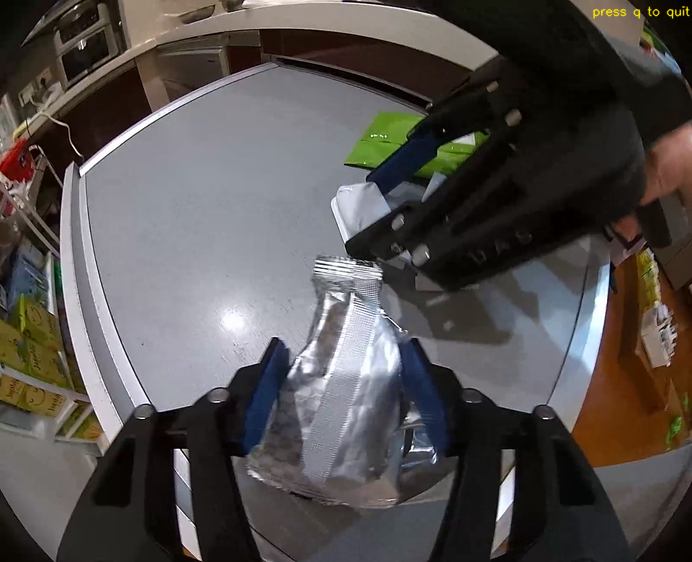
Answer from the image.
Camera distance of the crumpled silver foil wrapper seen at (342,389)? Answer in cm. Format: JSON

{"answer_cm": 9.5}

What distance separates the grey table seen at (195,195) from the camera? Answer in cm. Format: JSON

{"answer_cm": 17.0}

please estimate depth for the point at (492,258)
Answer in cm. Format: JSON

{"answer_cm": 6.2}

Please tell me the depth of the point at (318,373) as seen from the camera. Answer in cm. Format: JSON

{"answer_cm": 10.0}

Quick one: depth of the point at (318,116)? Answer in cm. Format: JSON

{"answer_cm": 22.6}

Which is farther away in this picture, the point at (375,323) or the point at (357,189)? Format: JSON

{"answer": "point at (357,189)"}

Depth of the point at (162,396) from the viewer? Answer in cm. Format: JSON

{"answer_cm": 10.5}

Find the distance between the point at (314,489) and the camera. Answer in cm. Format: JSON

{"answer_cm": 7.9}

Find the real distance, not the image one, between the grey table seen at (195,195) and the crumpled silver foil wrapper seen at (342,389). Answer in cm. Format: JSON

{"answer_cm": 17.1}

